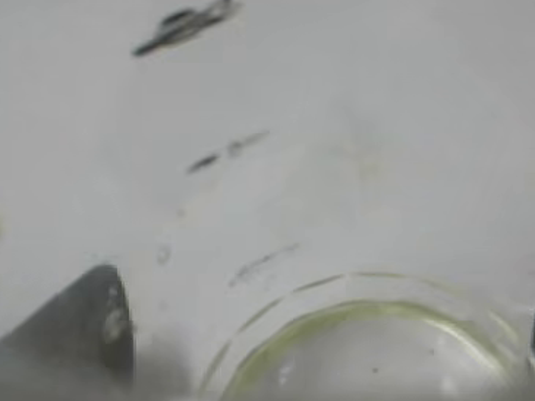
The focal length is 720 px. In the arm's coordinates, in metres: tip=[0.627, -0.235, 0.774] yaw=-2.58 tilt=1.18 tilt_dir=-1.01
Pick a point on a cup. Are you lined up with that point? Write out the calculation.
Cup: at (371, 350)
Where the gripper would land, going straight down: (336, 348)
Offset right in the image ~ 0.007 m
Offset up in the image ~ -0.001 m
Image right, in the arm's axes = (cos(yaw), sin(yaw)) = (cos(-2.58), sin(-2.58)) = (-0.846, -0.533)
Image up, in the arm's axes = (-sin(yaw), cos(yaw)) = (0.533, -0.846)
Move = offset right * image right + offset up * image up = 0.007 * (-0.846, -0.533) + (-0.001) * (0.533, -0.846) = (-0.006, -0.003) m
New position = tip + move = (0.627, -0.235) + (-0.006, -0.003) = (0.621, -0.238) m
Length of the move = sqrt((-0.006)**2 + (-0.003)**2) = 0.007 m
Lined up (within 0.02 m)? 0.007 < 0.02, so yes
